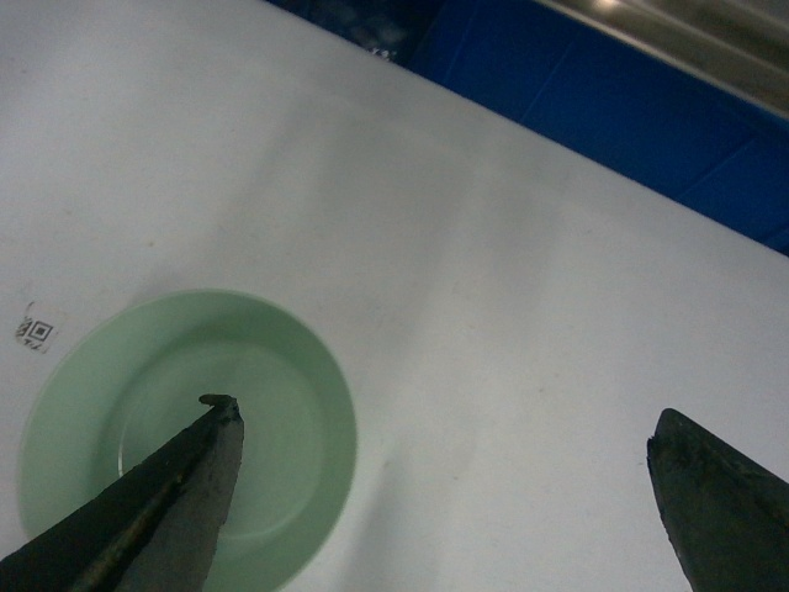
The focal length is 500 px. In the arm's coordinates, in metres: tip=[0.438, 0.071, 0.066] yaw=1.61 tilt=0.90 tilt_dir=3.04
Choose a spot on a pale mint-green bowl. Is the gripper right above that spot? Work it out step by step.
Pale mint-green bowl: at (125, 391)
Spot straight below the gripper: (373, 458)
Error right in the image ≈ -0.107 m
Error up in the image ≈ 0.023 m
Image right, in the arm's axes = (cos(yaw), sin(yaw)) = (cos(1.61), sin(1.61)) = (-0.039, 0.999)
Image up, in the arm's axes = (-sin(yaw), cos(yaw)) = (-0.999, -0.039)
Move = error right * image right + error up * image up = -0.107 * (-0.039, 0.999) + 0.023 * (-0.999, -0.039) = (-0.019, -0.108) m
New position = tip + move = (0.438, 0.071) + (-0.019, -0.108) = (0.419, -0.037) m
Distance to move = sqrt((-0.019)^2 + (-0.108)^2) = 0.110 m
Lined up (within 0.02 m)? 0.110 >= 0.02, so no
